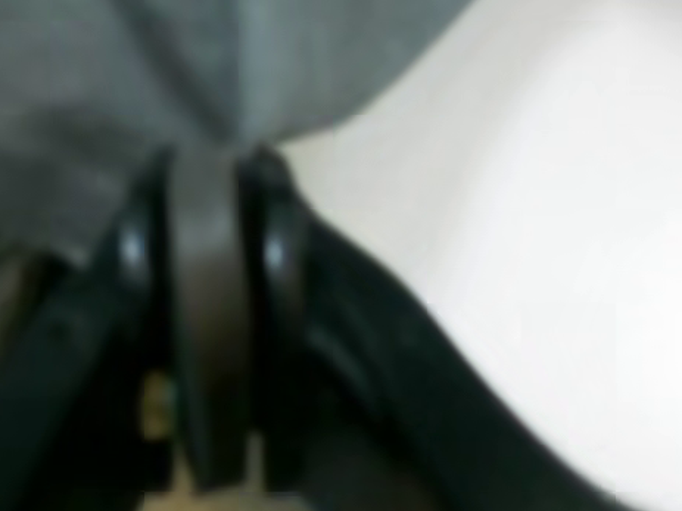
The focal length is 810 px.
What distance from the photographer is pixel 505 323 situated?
155mm

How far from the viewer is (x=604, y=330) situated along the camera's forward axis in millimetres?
156

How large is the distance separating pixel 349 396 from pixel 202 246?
24 millimetres

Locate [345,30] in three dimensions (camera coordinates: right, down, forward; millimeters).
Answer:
(0, -37, 135)

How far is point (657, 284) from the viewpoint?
15.4cm

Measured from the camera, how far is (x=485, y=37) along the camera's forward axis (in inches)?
5.55

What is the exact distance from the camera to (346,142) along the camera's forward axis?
146 millimetres

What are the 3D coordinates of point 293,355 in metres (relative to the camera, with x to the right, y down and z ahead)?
(-0.006, 0.011, 0.091)

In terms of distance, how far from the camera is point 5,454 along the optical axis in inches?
2.57

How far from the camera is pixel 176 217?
92mm

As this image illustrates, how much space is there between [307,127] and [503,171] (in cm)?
3.7

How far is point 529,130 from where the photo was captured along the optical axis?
146mm

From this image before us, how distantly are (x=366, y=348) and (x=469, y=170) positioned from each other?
73 mm

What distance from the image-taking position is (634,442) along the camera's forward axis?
16.2cm

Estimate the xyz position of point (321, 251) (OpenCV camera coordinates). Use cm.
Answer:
(-0.3, 0.0, 9.6)
